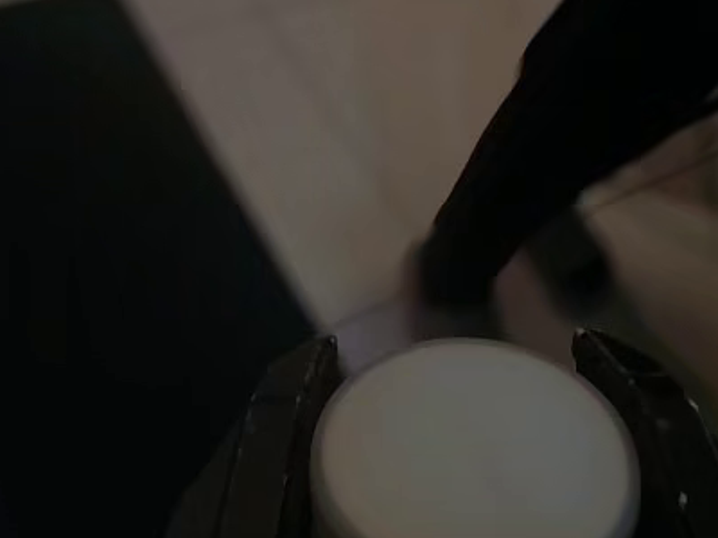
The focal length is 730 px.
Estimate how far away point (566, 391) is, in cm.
7.9
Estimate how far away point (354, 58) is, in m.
0.864
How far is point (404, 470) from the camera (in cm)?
7.2
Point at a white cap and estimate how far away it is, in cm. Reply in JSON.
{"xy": [476, 470], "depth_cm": 7.2}
